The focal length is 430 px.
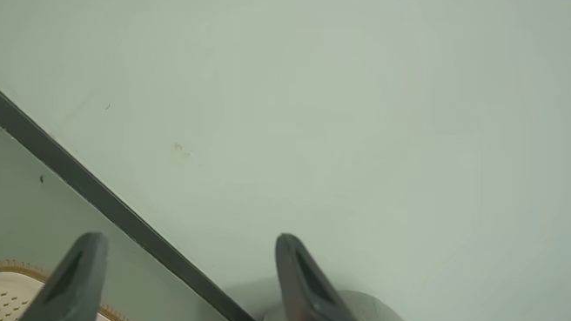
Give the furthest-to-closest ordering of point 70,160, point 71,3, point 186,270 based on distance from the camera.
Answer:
point 186,270, point 70,160, point 71,3

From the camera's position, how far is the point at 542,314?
87.2 cm

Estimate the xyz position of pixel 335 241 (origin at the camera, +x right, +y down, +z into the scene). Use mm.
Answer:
(88, 143, 769)

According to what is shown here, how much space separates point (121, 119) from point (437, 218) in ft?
1.748

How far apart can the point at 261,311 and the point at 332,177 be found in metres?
0.350

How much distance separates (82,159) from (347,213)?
0.452 m

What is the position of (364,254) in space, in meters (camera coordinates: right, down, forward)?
(0.140, 0.169, 0.785)

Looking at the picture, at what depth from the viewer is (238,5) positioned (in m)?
0.565

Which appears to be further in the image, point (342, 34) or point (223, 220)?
point (223, 220)

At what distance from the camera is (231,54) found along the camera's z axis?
59.3cm

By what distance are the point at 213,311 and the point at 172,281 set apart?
12.4 cm

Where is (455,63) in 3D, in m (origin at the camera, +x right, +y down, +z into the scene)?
(0.212, -0.120, 0.622)

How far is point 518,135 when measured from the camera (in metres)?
0.680

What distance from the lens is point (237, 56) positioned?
0.595 metres

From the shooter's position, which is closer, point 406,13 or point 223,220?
point 406,13

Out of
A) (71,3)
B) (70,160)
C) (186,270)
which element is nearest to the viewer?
(71,3)

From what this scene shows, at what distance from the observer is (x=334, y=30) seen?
590 millimetres

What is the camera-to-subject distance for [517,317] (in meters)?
0.875

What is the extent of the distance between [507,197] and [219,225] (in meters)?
0.453

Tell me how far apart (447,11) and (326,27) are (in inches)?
5.57

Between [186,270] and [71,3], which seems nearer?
[71,3]

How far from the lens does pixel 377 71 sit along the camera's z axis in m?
0.621

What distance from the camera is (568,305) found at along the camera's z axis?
86.1 centimetres
